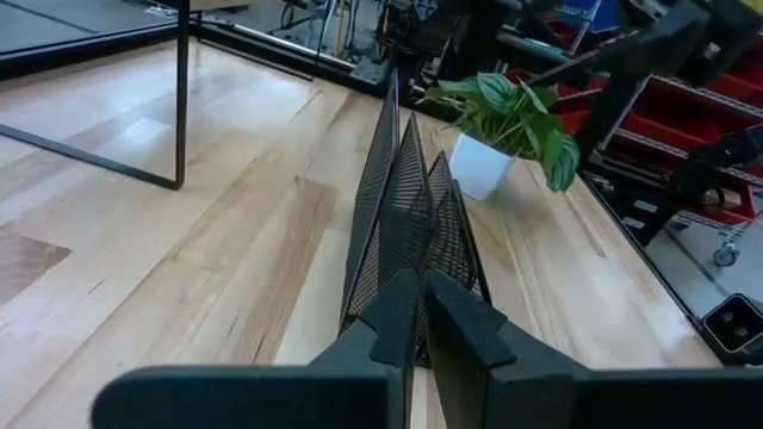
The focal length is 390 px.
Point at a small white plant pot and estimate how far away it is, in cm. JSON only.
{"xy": [481, 165], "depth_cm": 47.8}
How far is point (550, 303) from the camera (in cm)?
37.0
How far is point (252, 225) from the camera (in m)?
0.295
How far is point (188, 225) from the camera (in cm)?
27.5
